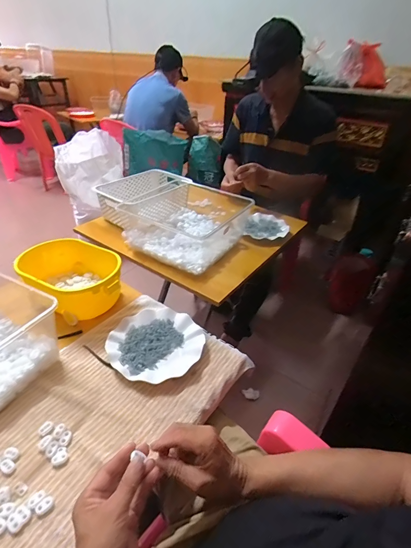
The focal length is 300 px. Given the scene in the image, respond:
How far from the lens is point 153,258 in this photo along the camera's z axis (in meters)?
0.852

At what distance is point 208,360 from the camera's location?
59.0cm

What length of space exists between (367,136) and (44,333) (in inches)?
60.95

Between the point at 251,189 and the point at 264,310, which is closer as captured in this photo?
the point at 251,189

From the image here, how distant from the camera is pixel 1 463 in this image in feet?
1.427

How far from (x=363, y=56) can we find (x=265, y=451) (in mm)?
1551

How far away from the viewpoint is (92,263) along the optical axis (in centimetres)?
78.5

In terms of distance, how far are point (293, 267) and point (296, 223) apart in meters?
0.634

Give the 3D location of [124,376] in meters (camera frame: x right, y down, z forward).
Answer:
(-0.144, 0.181, 0.540)

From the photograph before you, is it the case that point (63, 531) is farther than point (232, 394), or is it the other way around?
point (232, 394)

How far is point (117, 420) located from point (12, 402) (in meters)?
0.180

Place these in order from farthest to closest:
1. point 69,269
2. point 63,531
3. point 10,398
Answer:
point 69,269 > point 10,398 > point 63,531

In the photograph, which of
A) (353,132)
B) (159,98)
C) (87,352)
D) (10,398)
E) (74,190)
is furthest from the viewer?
(159,98)

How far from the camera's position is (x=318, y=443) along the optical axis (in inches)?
19.44

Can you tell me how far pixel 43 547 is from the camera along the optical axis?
0.367m

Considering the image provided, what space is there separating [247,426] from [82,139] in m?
1.698

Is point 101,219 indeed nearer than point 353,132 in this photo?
Yes

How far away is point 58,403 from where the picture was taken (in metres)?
0.512

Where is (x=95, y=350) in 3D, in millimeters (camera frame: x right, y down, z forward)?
(-216, 151, 598)

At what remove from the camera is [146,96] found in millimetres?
1846

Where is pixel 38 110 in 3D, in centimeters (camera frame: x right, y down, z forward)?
(-118.4, -115.5, 215.2)

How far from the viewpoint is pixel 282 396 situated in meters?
1.115

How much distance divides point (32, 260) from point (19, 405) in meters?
0.333
